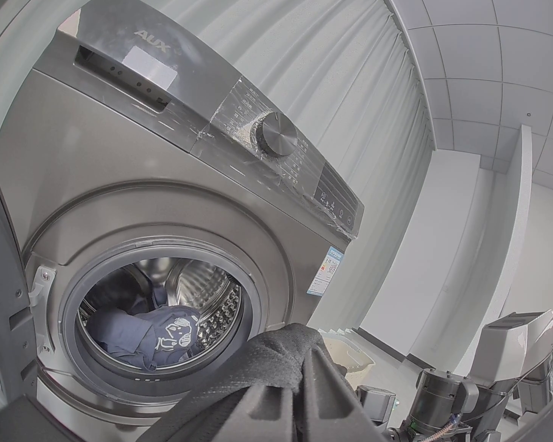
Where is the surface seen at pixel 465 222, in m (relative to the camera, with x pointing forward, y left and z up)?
(1.808, -2.335, 0.037)

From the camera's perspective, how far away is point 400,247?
7.374 feet

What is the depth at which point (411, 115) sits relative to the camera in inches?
68.26

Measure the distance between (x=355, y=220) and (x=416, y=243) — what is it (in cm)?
233.5

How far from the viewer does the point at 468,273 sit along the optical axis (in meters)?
1.610

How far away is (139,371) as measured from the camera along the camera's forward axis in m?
0.279

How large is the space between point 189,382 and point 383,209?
6.257 feet

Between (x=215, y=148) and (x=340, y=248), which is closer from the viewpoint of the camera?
(x=215, y=148)

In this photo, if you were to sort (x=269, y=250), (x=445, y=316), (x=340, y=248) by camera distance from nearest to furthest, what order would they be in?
(x=269, y=250) < (x=340, y=248) < (x=445, y=316)

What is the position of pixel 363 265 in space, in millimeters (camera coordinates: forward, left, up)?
(1747, -839, -425)

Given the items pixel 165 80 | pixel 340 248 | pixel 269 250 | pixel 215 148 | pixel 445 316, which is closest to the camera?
pixel 165 80

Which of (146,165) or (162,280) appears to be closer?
(146,165)

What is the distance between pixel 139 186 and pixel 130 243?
0.066 metres

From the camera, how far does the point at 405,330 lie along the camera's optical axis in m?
1.789

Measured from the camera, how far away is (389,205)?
1.789 metres

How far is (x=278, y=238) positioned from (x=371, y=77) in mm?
1577

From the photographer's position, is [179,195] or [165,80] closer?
[165,80]

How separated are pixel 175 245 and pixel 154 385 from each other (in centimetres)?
31.0

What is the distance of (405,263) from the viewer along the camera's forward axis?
6.944 feet

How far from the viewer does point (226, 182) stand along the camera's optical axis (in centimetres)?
24.5

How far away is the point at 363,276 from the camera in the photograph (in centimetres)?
179.9

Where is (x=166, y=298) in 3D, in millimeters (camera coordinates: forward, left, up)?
(508, 325, -217)

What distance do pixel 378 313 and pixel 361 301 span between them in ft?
1.301
